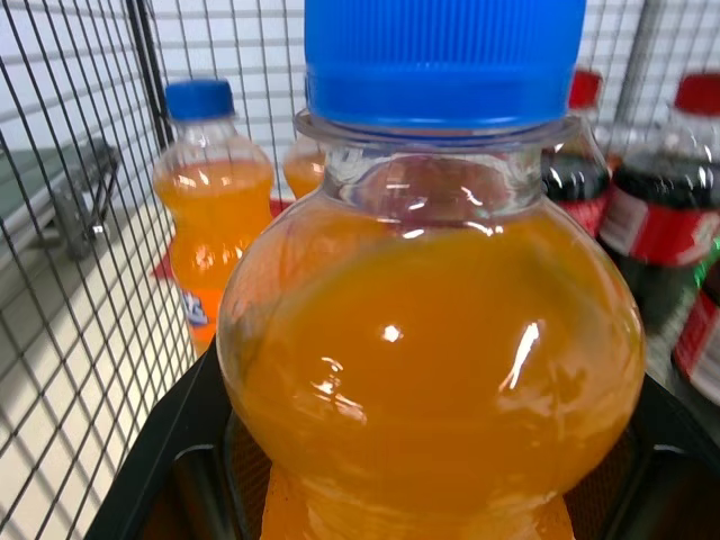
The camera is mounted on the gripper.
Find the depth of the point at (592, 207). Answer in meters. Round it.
0.23 meters or so.
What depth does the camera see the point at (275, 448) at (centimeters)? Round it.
Depth: 6 centimeters.
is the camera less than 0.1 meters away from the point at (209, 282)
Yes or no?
No
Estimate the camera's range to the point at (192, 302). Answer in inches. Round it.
Maybe 9 inches.
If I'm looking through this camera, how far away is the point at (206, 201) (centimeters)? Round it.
The point at (206, 201) sits about 21 centimeters away.
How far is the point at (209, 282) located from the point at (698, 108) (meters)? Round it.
0.26 meters
